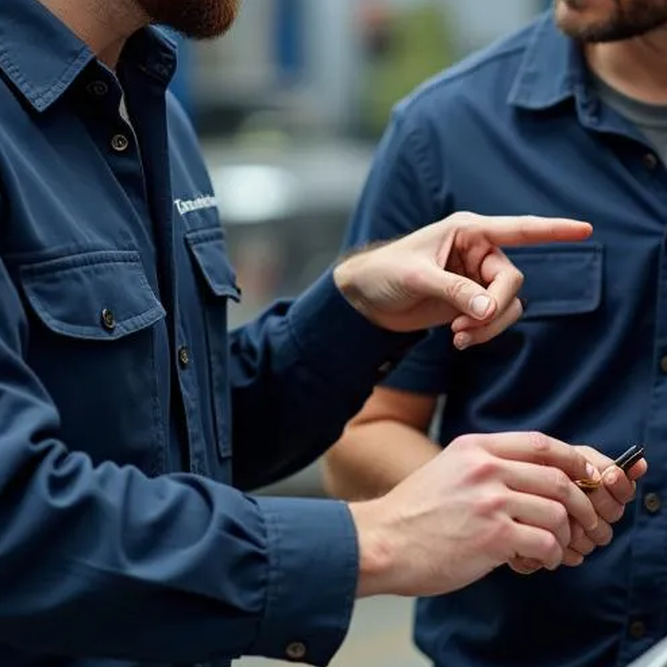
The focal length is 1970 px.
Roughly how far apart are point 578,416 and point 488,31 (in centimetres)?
1578

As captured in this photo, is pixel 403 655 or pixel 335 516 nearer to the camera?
pixel 335 516

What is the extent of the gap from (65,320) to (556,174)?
2.87 feet

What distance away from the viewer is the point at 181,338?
1942 millimetres

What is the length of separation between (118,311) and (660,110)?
0.93 meters

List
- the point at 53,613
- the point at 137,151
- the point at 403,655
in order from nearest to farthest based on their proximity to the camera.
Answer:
the point at 53,613
the point at 137,151
the point at 403,655

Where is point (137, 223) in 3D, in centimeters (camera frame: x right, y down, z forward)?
(-19, -11, 190)

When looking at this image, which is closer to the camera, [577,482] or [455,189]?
[577,482]

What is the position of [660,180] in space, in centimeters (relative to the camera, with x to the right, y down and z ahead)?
(40, -19, 239)

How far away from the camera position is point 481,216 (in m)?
2.20

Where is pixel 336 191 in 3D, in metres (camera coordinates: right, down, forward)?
(0.01, -0.55, 7.54)

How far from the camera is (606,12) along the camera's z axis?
93.7 inches

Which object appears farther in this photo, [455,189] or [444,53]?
[444,53]

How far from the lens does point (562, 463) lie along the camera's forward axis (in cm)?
178

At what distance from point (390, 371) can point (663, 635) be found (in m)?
0.44

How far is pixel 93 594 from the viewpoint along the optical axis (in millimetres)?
1577

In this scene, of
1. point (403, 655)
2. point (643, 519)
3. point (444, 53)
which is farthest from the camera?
point (444, 53)

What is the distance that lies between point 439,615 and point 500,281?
577 millimetres

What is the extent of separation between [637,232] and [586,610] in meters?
0.45

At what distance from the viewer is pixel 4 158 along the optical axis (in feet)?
5.63

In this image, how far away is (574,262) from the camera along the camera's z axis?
2387 mm

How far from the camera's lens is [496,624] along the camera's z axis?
237cm

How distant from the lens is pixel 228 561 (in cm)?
163
